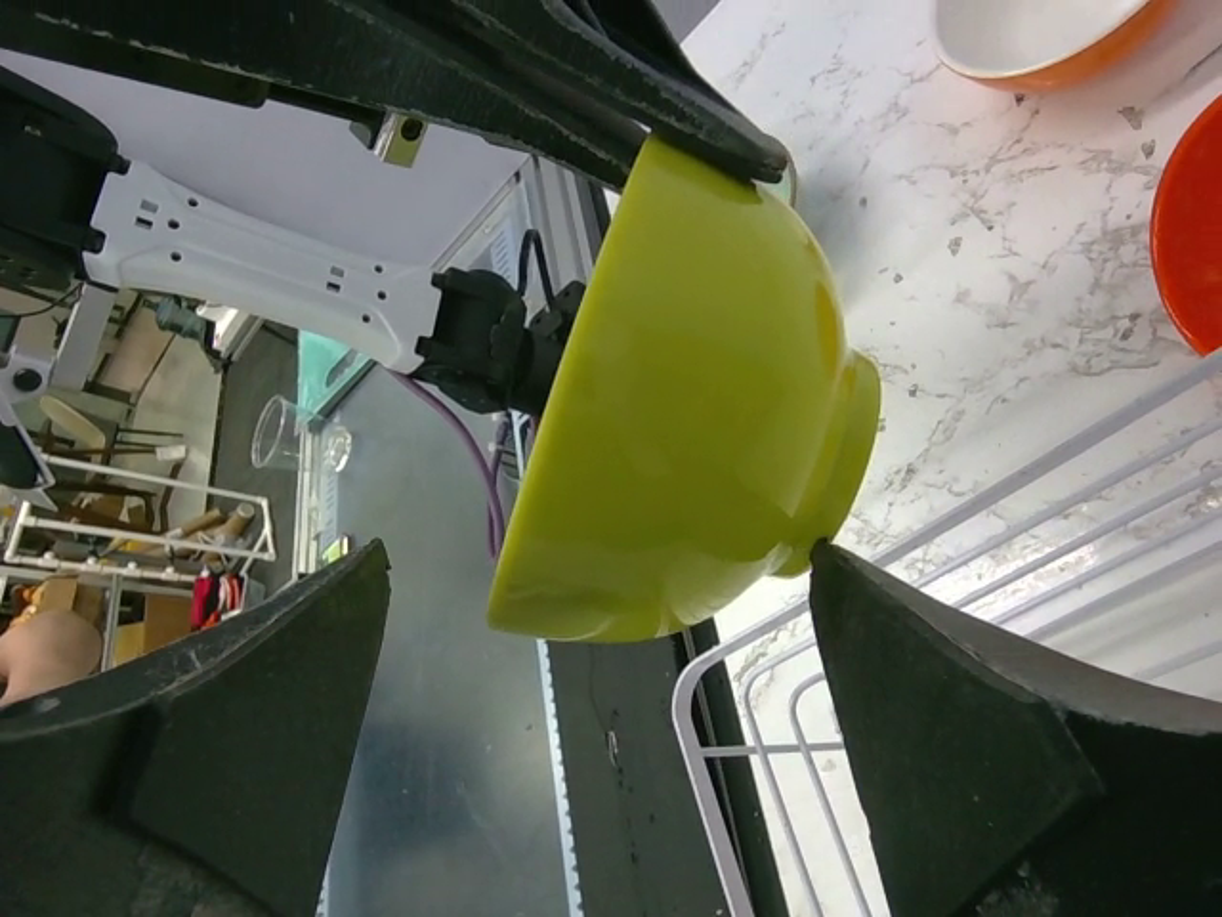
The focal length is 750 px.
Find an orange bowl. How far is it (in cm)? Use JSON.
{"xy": [1186, 220], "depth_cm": 29.5}
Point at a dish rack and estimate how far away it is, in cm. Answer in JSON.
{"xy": [1041, 587], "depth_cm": 32.8}
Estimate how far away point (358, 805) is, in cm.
69.8
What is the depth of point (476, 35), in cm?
12.0
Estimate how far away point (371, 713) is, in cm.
72.4
